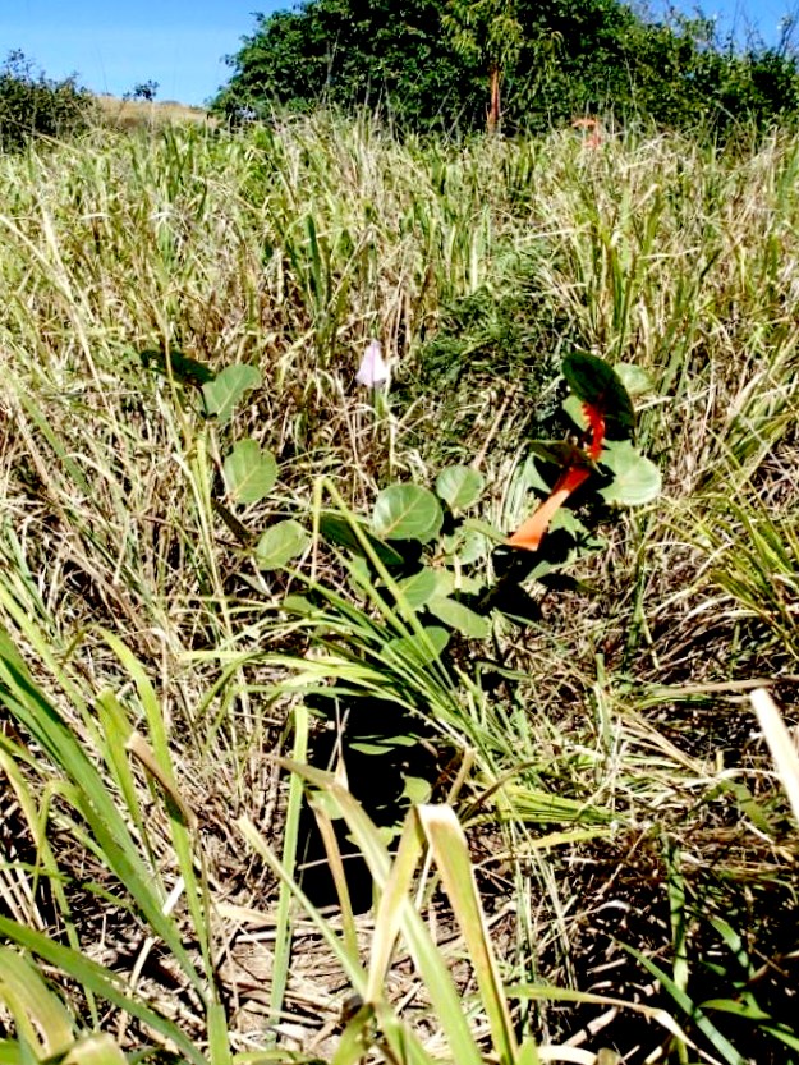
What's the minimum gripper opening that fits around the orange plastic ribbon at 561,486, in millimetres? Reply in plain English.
The span of the orange plastic ribbon at 561,486 from edge to edge is 30 millimetres.
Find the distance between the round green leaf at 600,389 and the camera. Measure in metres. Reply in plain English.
Relative to the camera, the round green leaf at 600,389 sits at a depth of 2.099 metres.
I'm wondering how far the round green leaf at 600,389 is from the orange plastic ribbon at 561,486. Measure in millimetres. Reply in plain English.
From the orange plastic ribbon at 561,486 to the round green leaf at 600,389 it is 149 millimetres.
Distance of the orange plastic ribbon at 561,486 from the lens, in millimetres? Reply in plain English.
The orange plastic ribbon at 561,486 is at a depth of 2120 millimetres.
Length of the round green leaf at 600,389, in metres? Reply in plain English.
Physically, the round green leaf at 600,389 is about 0.138 metres in length.
